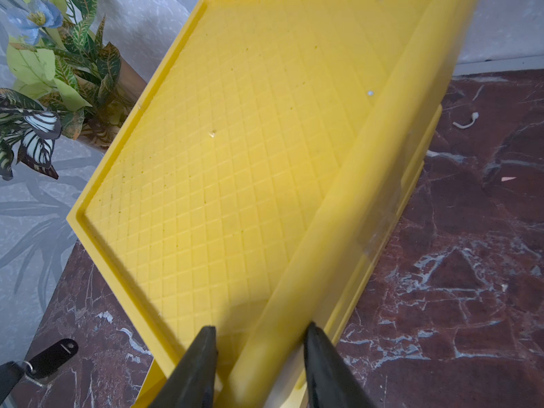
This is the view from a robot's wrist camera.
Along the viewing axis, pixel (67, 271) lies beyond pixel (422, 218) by 238 millimetres.
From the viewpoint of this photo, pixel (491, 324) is 231 millimetres away.
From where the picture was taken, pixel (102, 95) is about 327 millimetres away.
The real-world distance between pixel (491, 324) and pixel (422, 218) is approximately 110 millimetres.
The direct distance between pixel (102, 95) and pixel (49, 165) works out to 121 millimetres.
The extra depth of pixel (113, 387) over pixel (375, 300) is 99 millimetres.
